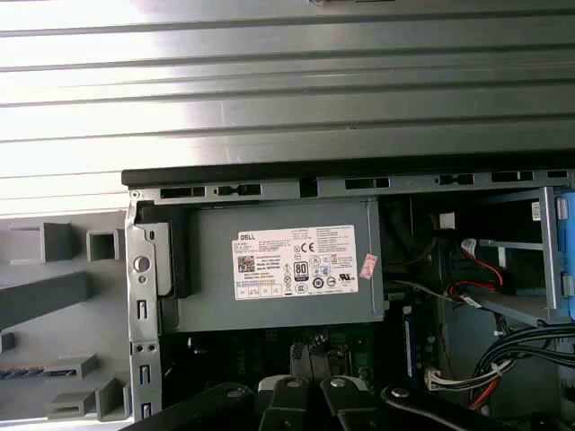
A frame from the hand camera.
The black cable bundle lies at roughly 310 millimeters from the camera.
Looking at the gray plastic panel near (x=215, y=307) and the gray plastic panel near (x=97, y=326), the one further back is the gray plastic panel near (x=97, y=326).
